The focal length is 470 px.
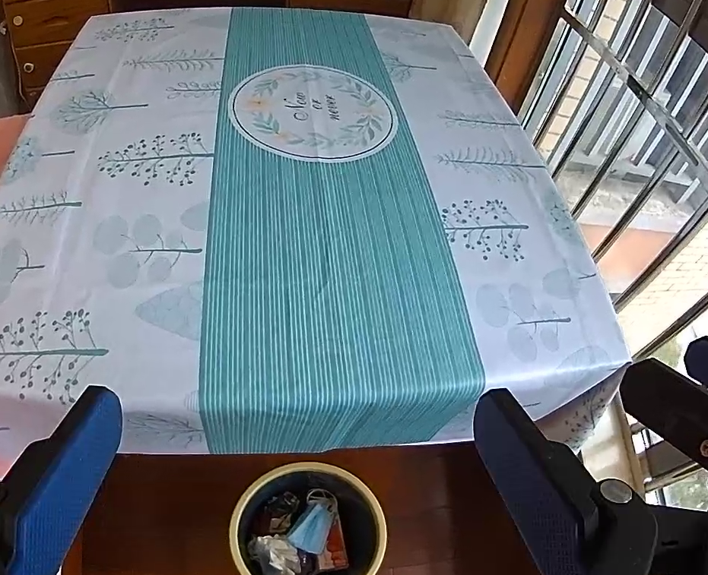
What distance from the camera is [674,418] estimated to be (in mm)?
110

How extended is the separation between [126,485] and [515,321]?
0.830 meters

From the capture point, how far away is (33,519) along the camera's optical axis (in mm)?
62

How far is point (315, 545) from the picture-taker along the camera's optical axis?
0.729 m

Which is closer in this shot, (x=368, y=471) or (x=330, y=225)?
(x=330, y=225)

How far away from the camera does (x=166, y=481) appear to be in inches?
33.71

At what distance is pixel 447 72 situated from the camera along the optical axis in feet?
2.150

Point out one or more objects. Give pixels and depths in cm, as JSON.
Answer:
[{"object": "desk", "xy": [125, 220], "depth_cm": 39.8}]

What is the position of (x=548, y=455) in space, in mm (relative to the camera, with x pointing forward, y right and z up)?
(86, 41, -34)

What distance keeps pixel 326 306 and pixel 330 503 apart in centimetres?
54.0

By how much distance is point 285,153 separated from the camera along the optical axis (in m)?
0.484

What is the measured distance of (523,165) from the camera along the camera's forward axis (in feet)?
1.823

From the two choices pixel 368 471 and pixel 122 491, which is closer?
pixel 122 491

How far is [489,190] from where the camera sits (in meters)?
0.514

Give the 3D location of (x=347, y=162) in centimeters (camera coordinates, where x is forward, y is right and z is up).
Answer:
(49.3, -0.6, 13.5)

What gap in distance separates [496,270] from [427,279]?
7.9 centimetres

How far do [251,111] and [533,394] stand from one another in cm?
43.6

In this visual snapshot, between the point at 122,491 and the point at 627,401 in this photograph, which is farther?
the point at 122,491
